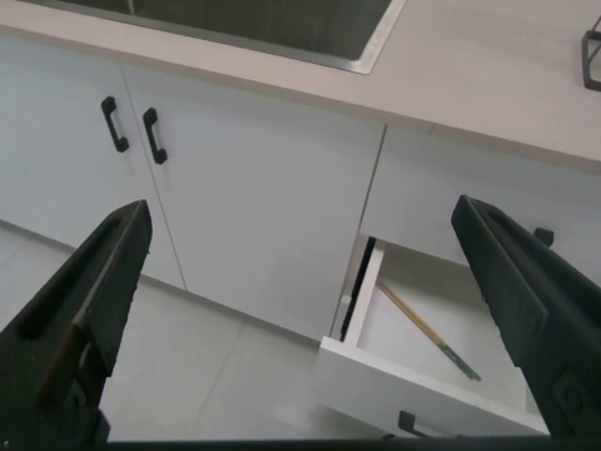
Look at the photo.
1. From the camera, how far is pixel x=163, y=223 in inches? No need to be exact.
Its depth is about 34 inches.
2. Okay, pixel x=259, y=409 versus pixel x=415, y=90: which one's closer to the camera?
Pretty sure it's pixel x=415, y=90.
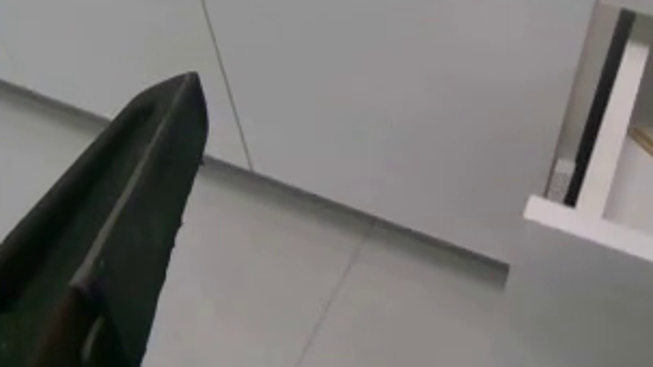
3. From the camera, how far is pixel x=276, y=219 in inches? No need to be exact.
Its depth is about 41 inches.
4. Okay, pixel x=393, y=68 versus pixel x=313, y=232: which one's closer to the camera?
Pretty sure it's pixel x=393, y=68.
